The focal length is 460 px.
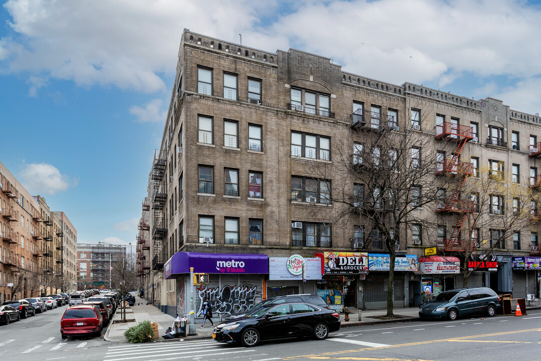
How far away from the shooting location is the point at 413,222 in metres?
32.4

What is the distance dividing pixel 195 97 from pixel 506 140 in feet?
89.7

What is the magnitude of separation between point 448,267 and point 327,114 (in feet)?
45.3

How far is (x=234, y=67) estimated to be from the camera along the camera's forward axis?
95.7ft

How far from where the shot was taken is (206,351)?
15.6 meters

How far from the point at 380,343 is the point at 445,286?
71.8ft

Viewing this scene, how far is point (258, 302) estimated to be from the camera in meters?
27.5

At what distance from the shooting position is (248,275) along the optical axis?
27.5 metres

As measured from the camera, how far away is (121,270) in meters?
42.2

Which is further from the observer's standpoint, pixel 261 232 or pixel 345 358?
pixel 261 232

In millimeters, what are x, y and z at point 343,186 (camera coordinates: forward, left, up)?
(30156, -4756, -409)

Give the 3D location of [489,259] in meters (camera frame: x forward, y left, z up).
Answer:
(35.72, -16.94, -6.14)

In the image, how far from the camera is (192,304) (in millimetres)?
25734

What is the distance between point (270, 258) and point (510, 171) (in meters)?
23.9

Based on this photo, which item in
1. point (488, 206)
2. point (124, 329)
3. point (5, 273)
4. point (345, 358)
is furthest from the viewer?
point (5, 273)

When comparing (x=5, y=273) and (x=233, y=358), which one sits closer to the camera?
(x=233, y=358)

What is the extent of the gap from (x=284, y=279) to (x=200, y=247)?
550 cm

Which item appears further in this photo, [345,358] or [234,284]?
[234,284]

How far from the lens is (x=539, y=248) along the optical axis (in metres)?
39.6

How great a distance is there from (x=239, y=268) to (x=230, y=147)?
291 inches

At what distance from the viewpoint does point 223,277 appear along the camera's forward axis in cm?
2695

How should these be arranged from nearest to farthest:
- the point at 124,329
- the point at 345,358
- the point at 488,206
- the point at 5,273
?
the point at 345,358 < the point at 124,329 < the point at 488,206 < the point at 5,273

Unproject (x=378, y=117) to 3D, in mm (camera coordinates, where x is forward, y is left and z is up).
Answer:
(33594, -7846, 4606)
